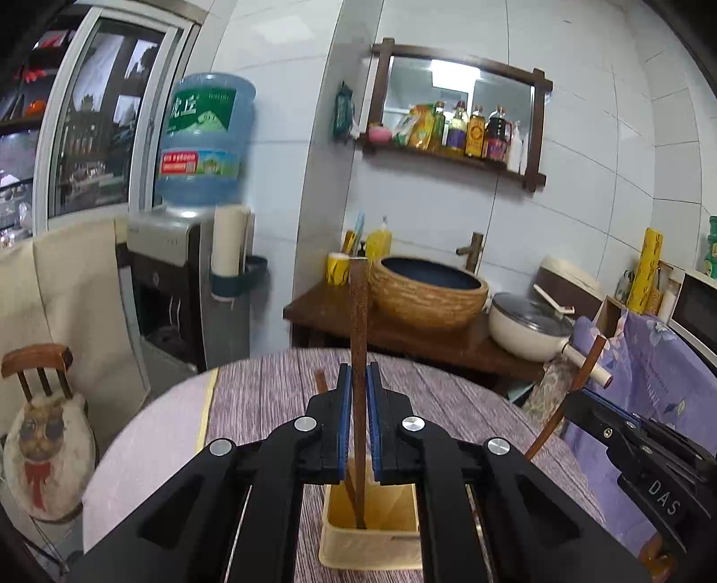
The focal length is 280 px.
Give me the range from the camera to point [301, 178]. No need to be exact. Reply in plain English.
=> Somewhere near 714 mm.
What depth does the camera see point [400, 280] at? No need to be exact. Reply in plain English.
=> Depth: 721 mm.
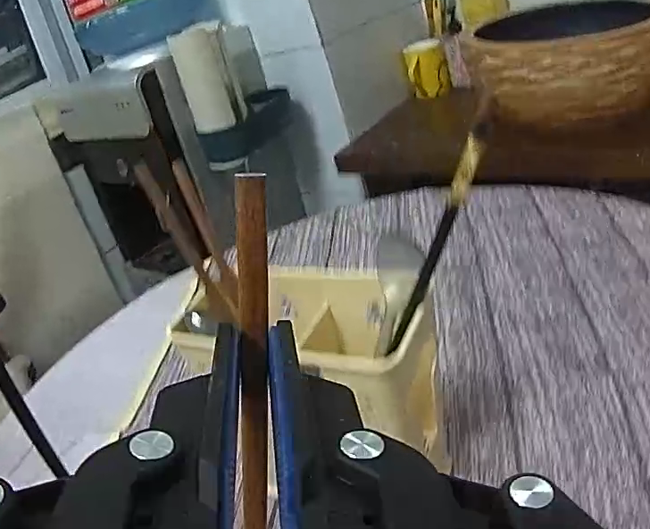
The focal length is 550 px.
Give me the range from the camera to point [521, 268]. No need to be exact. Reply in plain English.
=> Somewhere near 522 mm.
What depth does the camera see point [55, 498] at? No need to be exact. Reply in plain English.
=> Depth: 72 mm.
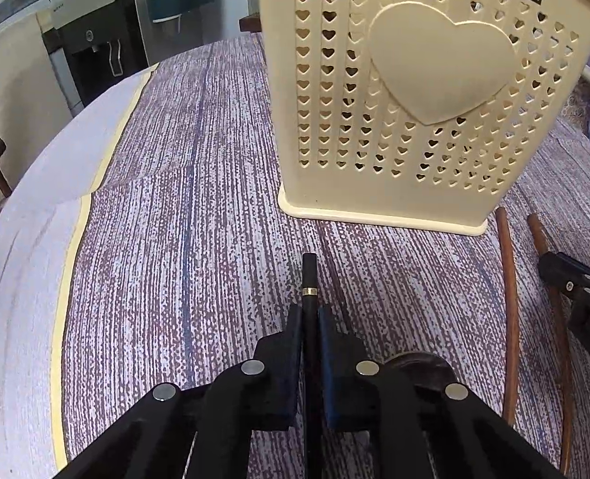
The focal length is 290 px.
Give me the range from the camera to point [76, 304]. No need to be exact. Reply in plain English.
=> Somewhere near 134 mm.
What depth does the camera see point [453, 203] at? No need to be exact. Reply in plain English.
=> Depth: 140 mm.
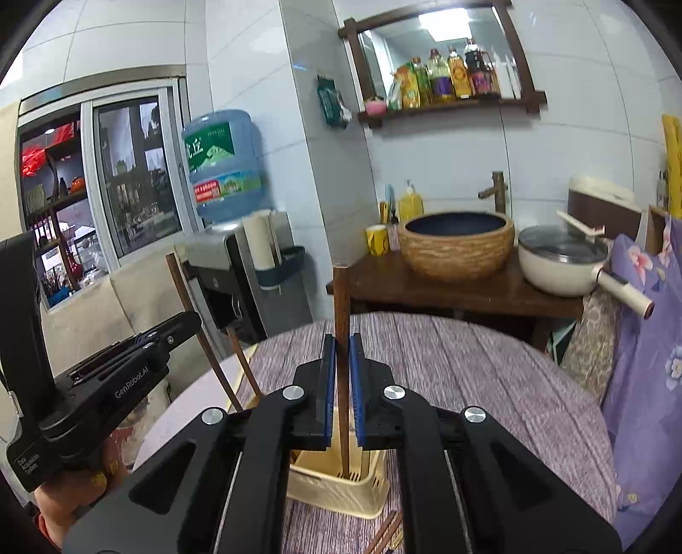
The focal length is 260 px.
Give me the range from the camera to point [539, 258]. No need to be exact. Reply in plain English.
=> Somewhere near 495 mm.
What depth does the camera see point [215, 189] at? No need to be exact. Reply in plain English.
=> Depth: 741 mm.
